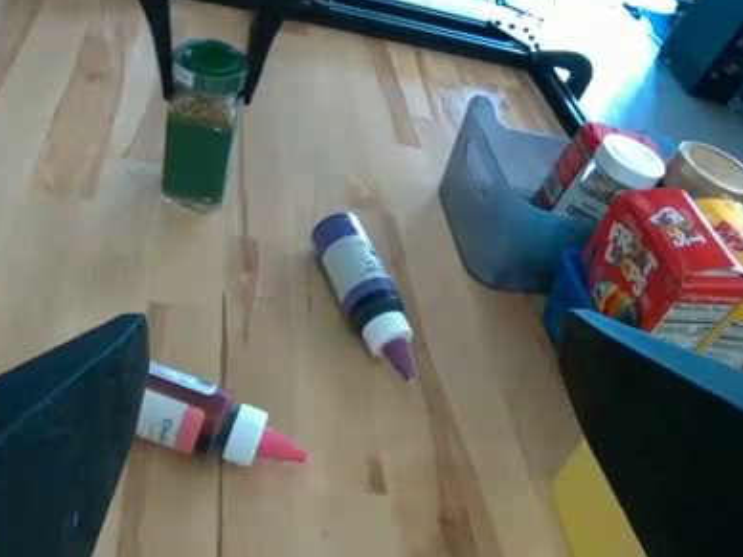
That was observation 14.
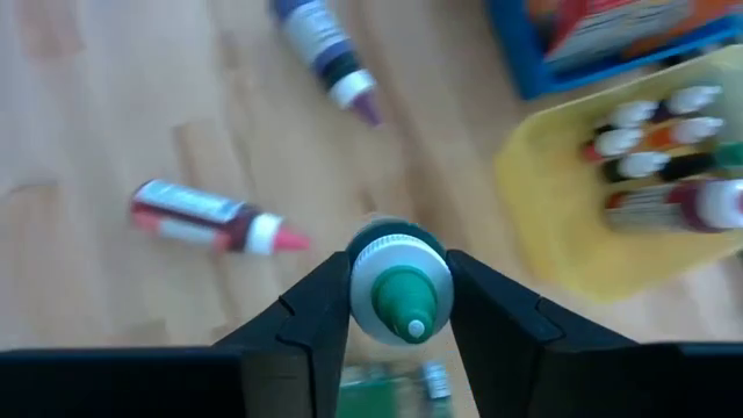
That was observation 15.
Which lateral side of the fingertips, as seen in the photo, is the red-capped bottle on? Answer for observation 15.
left
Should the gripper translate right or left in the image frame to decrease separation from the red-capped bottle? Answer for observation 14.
left
